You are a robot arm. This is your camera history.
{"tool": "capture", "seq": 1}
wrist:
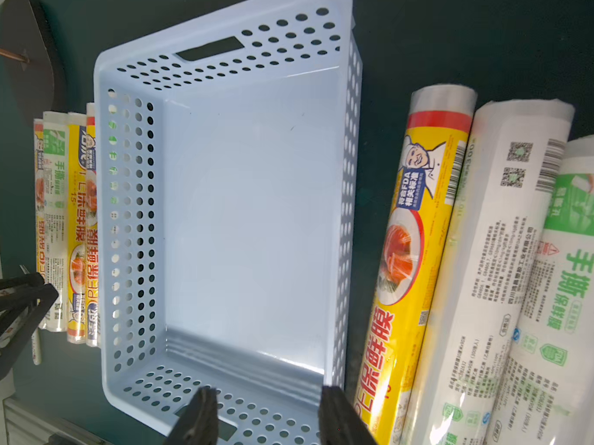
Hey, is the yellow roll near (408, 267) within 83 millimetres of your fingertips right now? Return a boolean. false
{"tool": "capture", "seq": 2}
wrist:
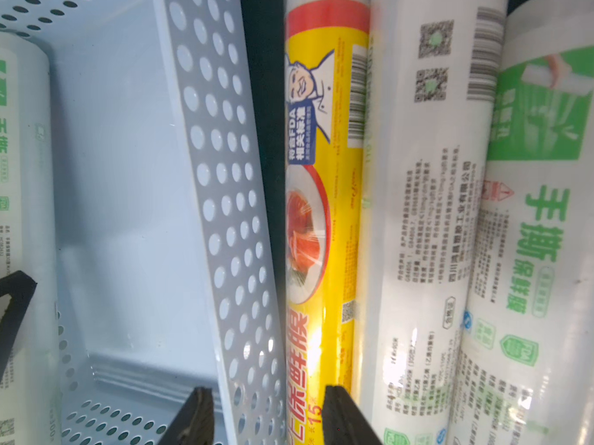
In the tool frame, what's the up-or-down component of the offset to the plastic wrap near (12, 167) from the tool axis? Offset is 41 millimetres up.
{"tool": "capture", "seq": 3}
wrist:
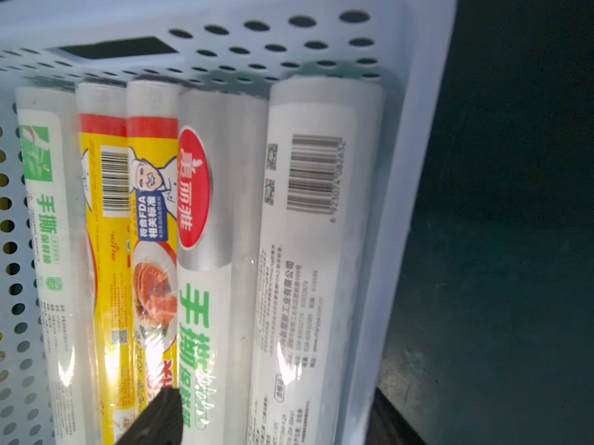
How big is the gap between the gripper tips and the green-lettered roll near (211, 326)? Approximately 61 millimetres.
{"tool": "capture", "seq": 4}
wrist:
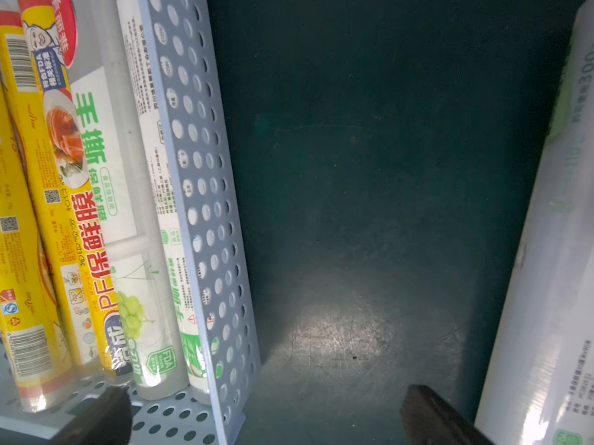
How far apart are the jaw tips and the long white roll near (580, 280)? About 154 millimetres from the long white roll near (580, 280).
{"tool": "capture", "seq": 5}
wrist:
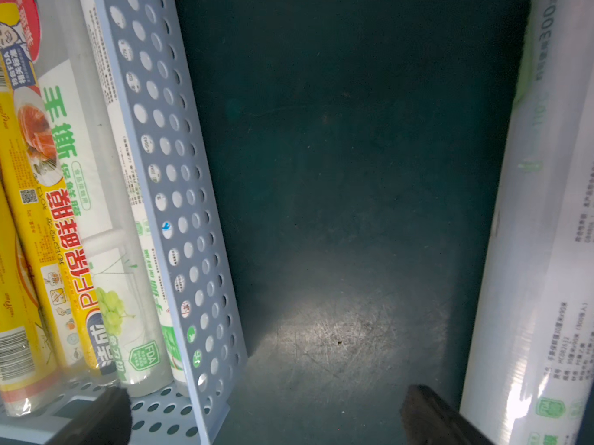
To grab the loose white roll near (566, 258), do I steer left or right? I'm going with right.
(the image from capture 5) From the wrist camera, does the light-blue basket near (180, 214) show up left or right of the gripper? It's left for the light-blue basket near (180, 214).
